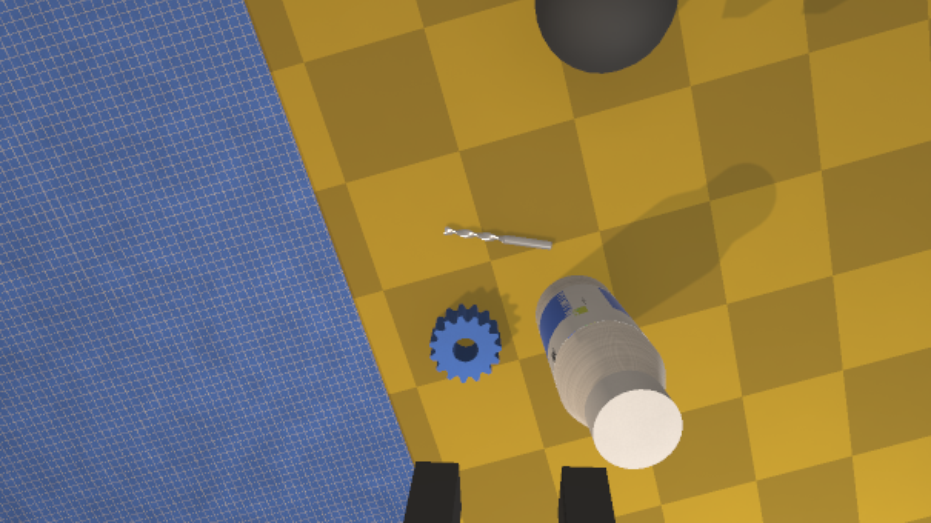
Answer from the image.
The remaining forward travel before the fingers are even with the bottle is 7 centimetres.
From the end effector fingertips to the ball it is 16 centimetres.
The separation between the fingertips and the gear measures 17 centimetres.
